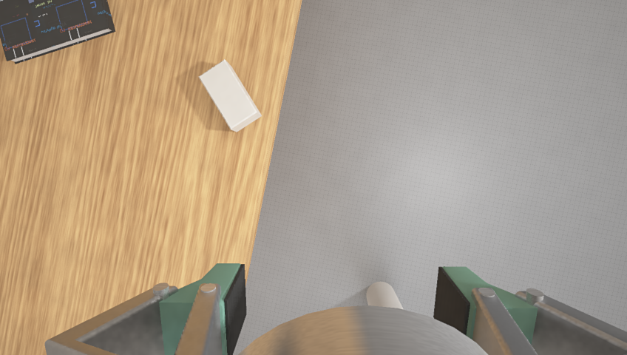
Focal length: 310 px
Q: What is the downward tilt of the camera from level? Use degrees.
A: 86
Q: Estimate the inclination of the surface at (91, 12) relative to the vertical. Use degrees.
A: 90
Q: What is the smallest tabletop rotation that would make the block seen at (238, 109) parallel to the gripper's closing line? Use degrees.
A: 58
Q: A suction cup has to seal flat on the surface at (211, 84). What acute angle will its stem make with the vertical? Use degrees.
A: 0
